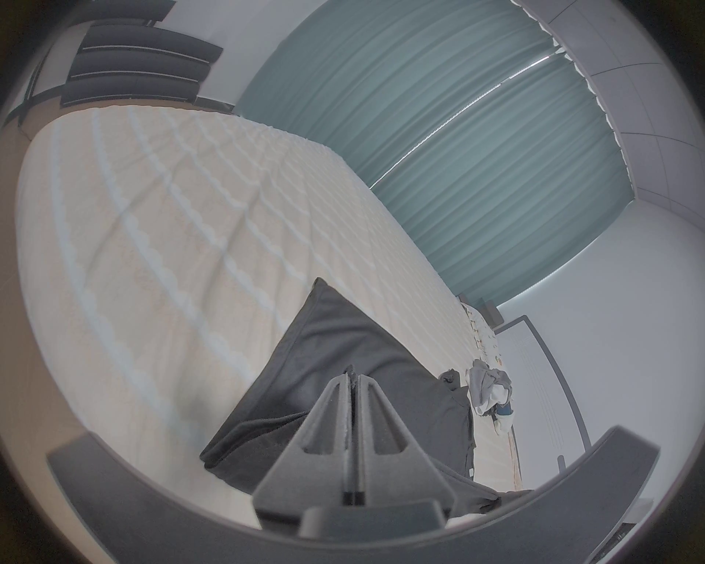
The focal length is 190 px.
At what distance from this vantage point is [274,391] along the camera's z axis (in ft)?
0.533

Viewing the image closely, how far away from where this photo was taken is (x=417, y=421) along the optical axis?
0.927ft

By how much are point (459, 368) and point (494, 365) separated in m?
0.570

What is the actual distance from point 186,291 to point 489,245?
1923 mm

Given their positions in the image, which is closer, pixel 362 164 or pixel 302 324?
pixel 302 324

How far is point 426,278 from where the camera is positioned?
93.9cm

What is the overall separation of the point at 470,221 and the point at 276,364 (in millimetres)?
1721

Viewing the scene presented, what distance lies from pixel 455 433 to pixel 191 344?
1.807 feet

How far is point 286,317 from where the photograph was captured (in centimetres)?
23.1

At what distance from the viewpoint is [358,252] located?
48.7 cm

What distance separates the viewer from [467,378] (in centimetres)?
61.4

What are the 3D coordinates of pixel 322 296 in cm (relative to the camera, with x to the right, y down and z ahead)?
(-4.2, 2.2, 28.3)

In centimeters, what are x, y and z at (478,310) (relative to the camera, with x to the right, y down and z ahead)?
(134.4, 29.5, 178.2)

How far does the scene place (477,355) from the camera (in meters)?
0.959

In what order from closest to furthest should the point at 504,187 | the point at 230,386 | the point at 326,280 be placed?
the point at 230,386
the point at 326,280
the point at 504,187

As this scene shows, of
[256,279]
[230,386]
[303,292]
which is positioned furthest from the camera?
[303,292]

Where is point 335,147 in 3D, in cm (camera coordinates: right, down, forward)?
(-12.8, -109.4, 134.5)

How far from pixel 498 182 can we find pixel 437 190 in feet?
1.717

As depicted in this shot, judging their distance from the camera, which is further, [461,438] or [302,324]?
[461,438]

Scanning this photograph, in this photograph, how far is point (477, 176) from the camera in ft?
3.934

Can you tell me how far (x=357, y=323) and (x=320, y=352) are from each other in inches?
3.99

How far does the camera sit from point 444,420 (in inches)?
13.61

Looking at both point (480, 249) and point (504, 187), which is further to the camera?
point (480, 249)
